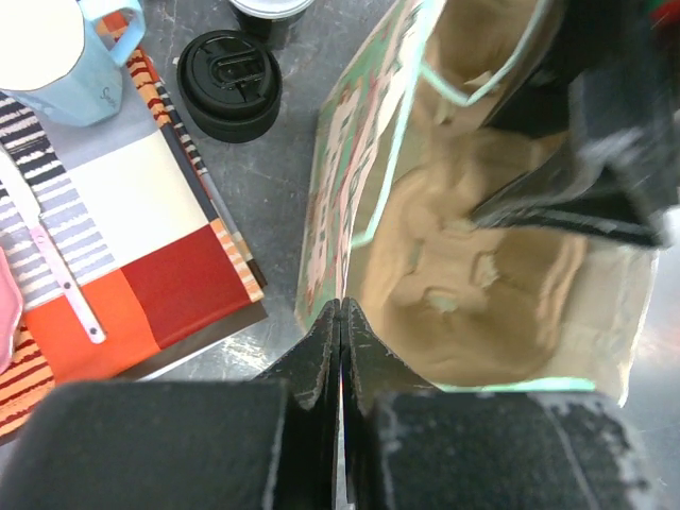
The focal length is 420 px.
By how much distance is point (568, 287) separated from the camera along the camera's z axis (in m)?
0.20

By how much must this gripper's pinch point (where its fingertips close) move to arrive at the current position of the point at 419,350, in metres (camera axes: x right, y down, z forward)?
(0.039, 0.029, 0.062)

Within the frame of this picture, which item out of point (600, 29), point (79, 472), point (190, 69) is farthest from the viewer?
point (190, 69)

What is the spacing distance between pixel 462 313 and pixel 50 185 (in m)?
0.37

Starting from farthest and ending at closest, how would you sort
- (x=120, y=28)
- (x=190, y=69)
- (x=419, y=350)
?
(x=120, y=28) > (x=190, y=69) > (x=419, y=350)

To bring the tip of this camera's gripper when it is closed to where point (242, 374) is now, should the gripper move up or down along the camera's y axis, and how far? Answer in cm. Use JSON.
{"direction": "down", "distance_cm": 9.5}

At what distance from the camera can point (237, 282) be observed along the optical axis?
0.39 metres

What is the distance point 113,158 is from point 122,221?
5.8 centimetres

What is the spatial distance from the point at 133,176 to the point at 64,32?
132mm

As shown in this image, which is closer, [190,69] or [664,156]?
[664,156]

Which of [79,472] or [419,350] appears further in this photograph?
[419,350]

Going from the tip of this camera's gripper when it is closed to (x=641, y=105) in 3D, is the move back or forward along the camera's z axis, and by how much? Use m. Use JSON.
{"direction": "back", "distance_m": 0.059}

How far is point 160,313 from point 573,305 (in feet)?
1.10

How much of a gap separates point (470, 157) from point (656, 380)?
1.458 feet

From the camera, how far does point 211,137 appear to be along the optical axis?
0.40 meters

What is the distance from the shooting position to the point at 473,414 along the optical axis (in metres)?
0.03

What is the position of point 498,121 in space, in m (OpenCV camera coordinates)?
(0.073, -0.064, 0.197)

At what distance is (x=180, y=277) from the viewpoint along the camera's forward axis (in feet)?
1.27

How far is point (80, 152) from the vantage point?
0.37m

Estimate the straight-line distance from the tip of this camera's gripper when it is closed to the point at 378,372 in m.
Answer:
0.07

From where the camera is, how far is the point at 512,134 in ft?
0.67

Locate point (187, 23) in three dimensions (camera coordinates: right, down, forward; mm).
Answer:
(-152, -223, 396)

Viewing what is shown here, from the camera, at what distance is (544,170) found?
6.00 inches

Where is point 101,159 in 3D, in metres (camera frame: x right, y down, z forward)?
(-0.224, -0.088, 0.377)

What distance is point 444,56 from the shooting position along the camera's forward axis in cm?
24.0

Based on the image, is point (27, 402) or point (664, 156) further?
point (27, 402)

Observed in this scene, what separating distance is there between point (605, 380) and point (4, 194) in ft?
1.53
